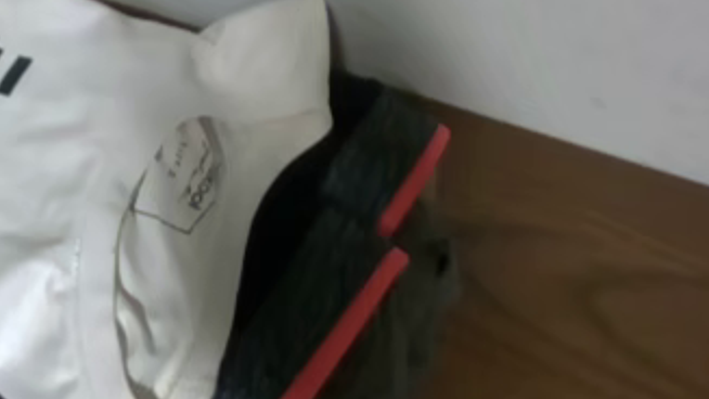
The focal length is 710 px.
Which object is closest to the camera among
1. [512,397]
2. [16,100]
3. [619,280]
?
[16,100]

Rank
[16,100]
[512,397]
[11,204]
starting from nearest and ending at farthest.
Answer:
[11,204] → [16,100] → [512,397]

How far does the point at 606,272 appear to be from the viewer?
1.504 feet

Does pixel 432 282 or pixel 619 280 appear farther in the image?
pixel 619 280

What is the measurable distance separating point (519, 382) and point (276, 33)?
0.777ft

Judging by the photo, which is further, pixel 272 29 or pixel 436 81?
pixel 436 81

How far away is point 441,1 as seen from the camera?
42.1cm

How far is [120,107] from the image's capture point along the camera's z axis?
12.69 inches

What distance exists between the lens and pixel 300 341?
310 millimetres

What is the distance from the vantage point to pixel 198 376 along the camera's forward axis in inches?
10.93

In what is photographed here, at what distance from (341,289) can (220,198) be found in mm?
69

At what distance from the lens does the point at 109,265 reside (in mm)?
285

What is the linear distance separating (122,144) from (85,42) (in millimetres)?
70

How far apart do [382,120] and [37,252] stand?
0.608 feet

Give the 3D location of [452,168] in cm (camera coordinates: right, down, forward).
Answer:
(6.0, -2.0, 47.4)

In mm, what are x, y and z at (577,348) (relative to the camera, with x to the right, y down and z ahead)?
(126, 86, 433)

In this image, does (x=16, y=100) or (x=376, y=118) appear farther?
(x=376, y=118)

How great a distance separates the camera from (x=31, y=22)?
351 millimetres

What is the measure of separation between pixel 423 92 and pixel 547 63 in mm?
83

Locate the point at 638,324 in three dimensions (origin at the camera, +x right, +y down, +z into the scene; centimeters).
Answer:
(16.3, 7.4, 44.6)

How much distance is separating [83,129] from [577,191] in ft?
1.032

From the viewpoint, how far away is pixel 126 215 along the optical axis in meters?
0.301

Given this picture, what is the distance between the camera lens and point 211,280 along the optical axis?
0.972 ft
